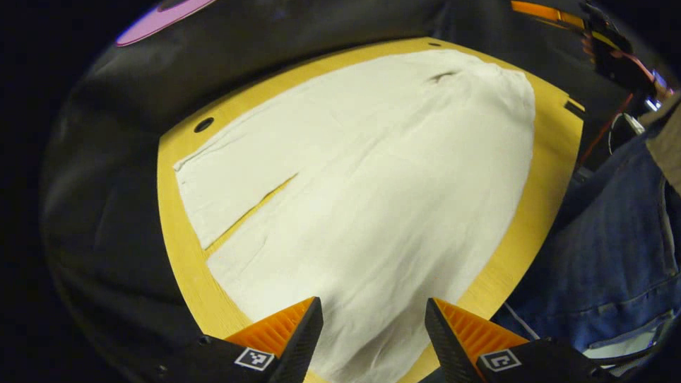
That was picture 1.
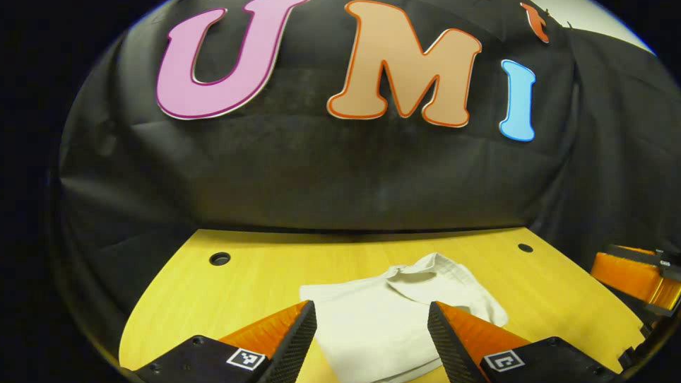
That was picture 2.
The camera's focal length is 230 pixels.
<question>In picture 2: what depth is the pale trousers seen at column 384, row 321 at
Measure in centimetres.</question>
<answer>31.3</answer>
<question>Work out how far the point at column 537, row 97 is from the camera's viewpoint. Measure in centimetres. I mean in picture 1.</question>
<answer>36.5</answer>
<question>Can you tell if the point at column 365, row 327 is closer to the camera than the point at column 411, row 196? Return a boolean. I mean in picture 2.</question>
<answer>true</answer>
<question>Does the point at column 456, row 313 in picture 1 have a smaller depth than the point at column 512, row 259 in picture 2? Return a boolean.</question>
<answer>true</answer>
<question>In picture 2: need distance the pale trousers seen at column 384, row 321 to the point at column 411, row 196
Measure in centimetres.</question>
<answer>30.9</answer>
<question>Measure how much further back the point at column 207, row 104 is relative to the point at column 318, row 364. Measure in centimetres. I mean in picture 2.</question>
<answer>9.5</answer>
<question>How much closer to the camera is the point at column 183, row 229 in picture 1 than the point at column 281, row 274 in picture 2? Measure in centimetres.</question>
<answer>17.0</answer>
